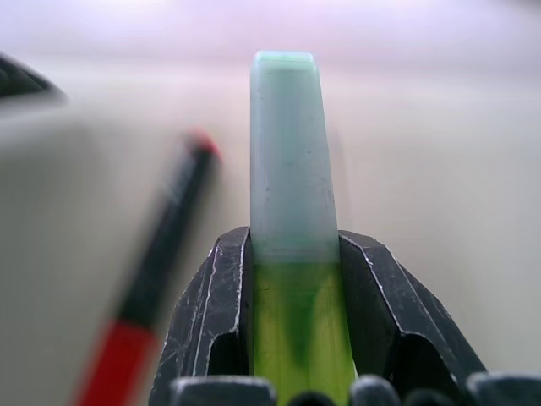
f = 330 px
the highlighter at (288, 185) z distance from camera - 0.093 m
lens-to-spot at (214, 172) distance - 0.165 m
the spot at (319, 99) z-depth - 0.108 m
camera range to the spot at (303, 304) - 0.082 m
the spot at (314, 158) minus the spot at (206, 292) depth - 0.032 m
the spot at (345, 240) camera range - 0.086 m
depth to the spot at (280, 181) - 0.094 m
